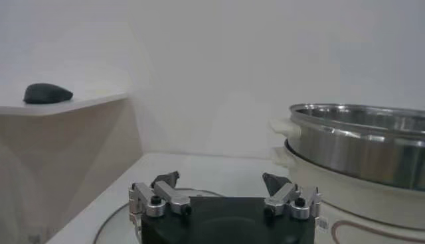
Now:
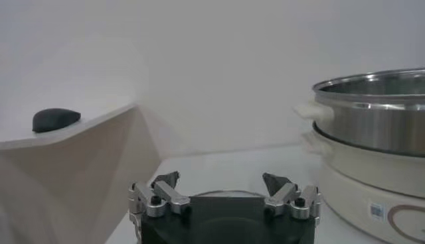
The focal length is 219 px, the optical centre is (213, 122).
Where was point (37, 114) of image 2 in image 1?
[30, 86]
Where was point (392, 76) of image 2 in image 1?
[360, 110]
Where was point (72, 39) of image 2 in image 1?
[77, 21]
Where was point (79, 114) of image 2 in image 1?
[71, 93]
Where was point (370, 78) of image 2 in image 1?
[341, 109]
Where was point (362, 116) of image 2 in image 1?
[325, 138]
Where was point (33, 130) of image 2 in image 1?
[24, 100]
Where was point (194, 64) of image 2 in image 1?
[191, 67]
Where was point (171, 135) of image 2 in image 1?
[157, 130]
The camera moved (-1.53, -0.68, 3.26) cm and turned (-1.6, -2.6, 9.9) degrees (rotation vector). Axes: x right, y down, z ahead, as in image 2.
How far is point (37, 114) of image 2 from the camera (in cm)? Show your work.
Same point in image 1: (30, 86)
Lens distortion: small
Corrected for the turn = (30, 86) rotated by (1.6, 2.6, -9.9) degrees = (42, 111)
Parallax in x = 42 - 37 = 5 px, too small to triangulate
Depth by eye ≈ 44.0 cm
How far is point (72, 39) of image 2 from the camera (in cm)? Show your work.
Same point in image 1: (77, 21)
Lens distortion: small
Corrected for the turn = (77, 21) rotated by (1.6, 2.6, -9.9) degrees = (73, 40)
Parallax in x = 73 - 72 = 1 px, too small to triangulate
Depth by eye ≈ 66.6 cm
